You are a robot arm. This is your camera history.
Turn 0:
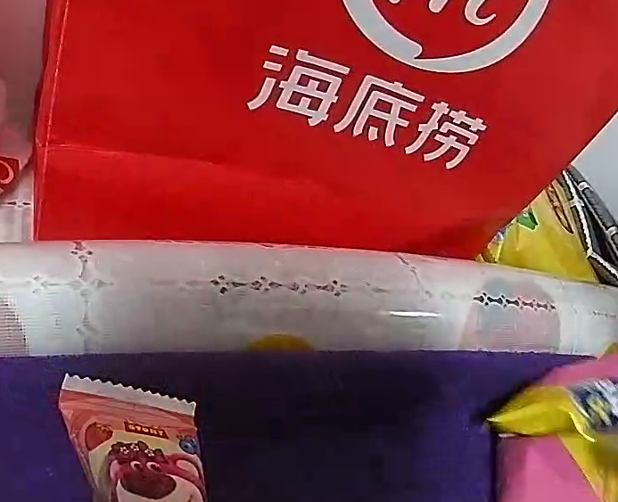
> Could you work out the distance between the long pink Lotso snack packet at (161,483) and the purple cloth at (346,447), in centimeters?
9.4
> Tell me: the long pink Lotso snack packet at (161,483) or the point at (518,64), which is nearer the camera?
long pink Lotso snack packet at (161,483)
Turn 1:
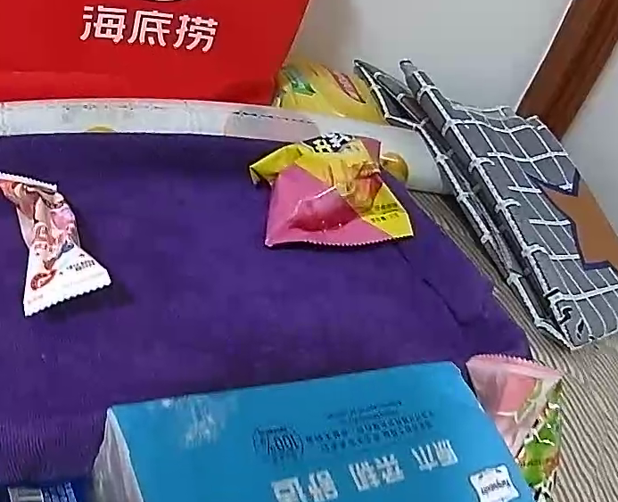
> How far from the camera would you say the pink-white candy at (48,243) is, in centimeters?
23.9
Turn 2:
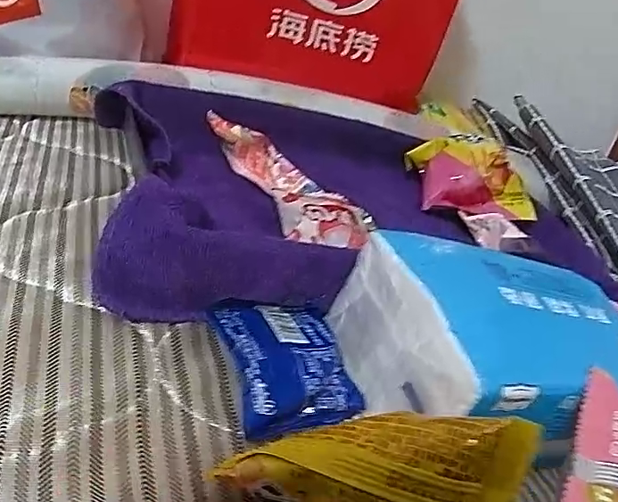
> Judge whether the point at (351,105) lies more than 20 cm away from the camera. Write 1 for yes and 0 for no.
1
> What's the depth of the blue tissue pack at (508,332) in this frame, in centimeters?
18.2
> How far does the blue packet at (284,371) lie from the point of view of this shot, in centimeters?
19.0
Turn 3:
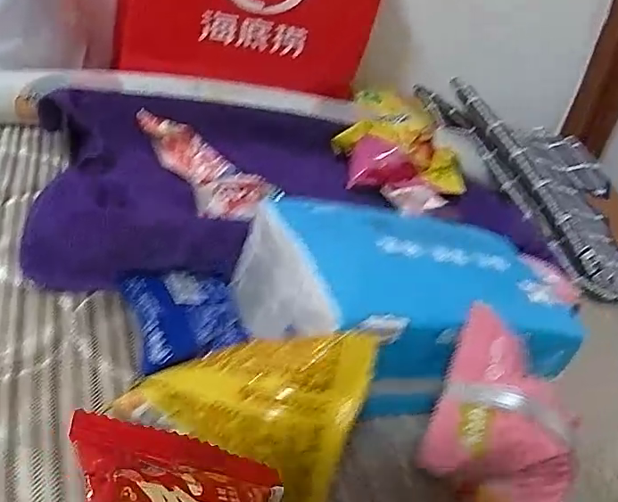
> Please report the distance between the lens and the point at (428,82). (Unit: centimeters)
70.3
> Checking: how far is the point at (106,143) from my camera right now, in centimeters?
36.9
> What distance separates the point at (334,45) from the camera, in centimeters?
50.7
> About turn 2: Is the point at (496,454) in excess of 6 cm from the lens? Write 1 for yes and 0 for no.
1
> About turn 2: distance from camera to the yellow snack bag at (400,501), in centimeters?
12.5
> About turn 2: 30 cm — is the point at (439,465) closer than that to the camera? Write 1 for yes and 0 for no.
1
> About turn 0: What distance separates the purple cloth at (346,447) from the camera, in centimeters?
18.4
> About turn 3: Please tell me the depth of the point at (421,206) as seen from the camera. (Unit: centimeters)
40.6
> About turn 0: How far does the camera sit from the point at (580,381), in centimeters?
21.3
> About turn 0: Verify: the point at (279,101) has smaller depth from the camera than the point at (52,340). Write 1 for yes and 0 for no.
0
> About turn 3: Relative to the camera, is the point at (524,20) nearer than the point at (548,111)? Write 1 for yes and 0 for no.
1
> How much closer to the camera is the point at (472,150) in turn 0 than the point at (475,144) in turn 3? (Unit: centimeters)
37.0
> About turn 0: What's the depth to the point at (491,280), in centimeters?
24.1
